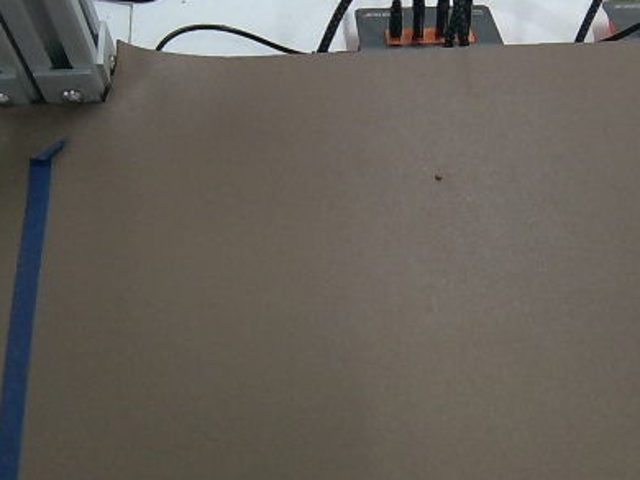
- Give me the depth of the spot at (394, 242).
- 13.5 inches.
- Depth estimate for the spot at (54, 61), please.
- 13.9 inches.
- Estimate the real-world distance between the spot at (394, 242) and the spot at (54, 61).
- 6.9 inches.
